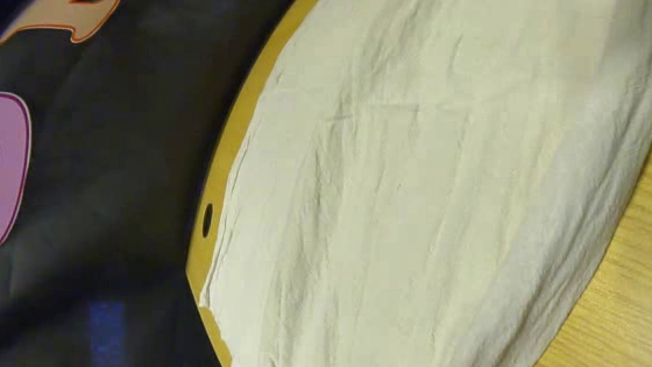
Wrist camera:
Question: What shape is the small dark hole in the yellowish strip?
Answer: A narrow oval

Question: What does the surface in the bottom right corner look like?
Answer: Light wood grain

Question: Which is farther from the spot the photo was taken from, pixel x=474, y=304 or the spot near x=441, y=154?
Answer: The spot near x=441, y=154.

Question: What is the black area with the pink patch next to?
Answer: It is next to a yellowish strip with pale cloth lying along it.

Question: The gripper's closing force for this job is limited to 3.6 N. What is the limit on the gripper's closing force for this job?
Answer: The closing force is limited to 3.6 N.

